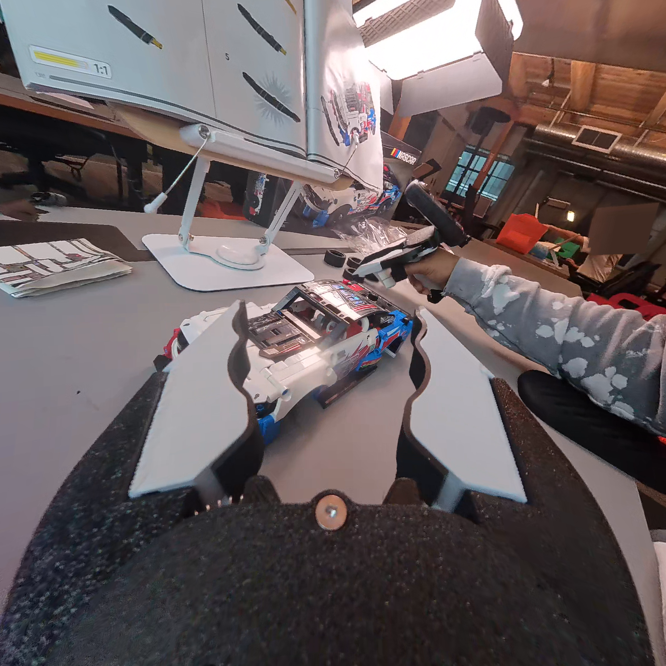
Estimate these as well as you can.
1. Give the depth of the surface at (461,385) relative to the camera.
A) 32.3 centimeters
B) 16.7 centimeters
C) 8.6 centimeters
C
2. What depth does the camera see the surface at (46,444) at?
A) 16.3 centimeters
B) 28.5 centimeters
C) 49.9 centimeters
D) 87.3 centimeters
A
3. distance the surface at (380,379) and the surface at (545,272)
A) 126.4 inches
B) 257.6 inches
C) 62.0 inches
C
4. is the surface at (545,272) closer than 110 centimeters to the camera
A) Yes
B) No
B
